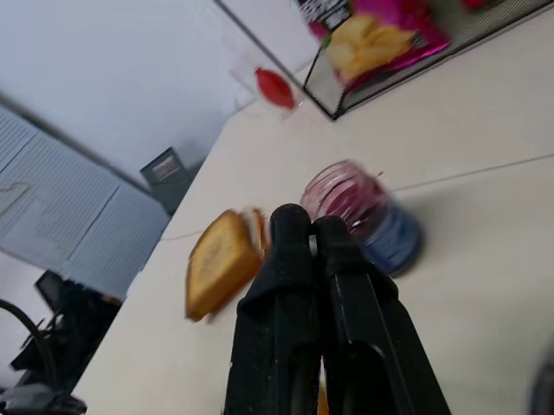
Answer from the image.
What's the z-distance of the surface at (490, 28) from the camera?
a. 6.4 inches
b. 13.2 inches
b.

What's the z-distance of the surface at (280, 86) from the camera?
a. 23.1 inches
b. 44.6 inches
a.

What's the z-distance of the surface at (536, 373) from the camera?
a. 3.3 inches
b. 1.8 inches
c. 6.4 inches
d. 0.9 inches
c.

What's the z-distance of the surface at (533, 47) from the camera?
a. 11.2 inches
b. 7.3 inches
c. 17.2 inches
a.

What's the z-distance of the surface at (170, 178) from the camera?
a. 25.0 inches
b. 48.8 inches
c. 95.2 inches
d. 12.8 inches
b.

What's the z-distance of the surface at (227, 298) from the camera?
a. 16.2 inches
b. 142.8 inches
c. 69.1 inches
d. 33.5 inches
a.

